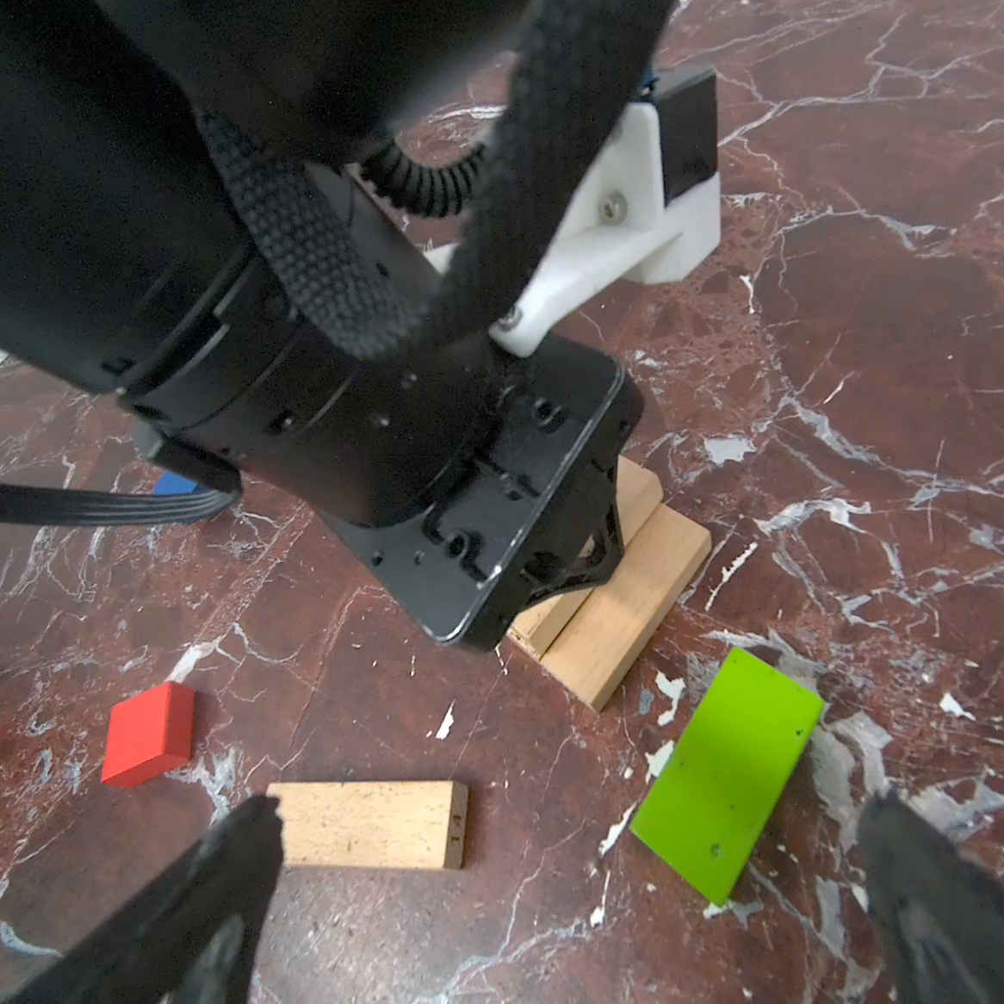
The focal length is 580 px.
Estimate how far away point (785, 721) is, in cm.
17.0
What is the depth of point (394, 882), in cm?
20.4
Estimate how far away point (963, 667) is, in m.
0.19
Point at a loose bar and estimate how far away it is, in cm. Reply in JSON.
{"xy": [368, 823], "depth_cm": 20.1}
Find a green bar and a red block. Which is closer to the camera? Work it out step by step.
Green bar: at (729, 768), depth ~ 16.7 cm
Red block: at (149, 733), depth ~ 24.2 cm
Depths: 16.7 < 24.2
Closer to the camera: green bar
